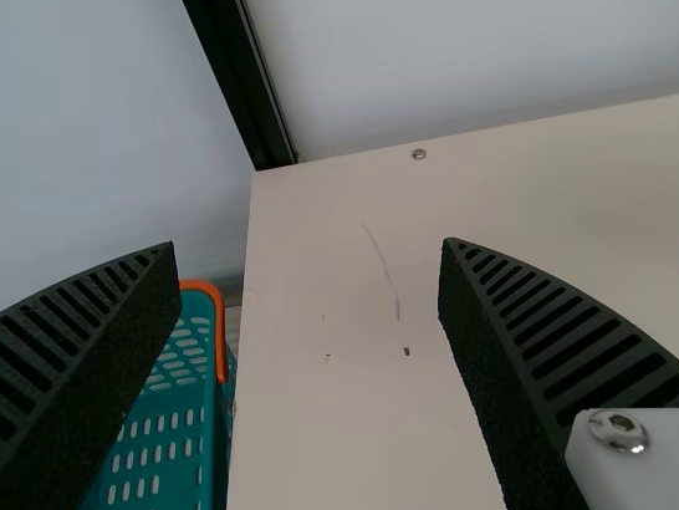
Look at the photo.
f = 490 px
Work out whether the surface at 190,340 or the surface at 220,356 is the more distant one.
surface at 190,340
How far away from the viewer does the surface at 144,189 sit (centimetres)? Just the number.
57.3
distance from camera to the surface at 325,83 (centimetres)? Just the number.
48.4
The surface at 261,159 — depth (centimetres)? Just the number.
50.0
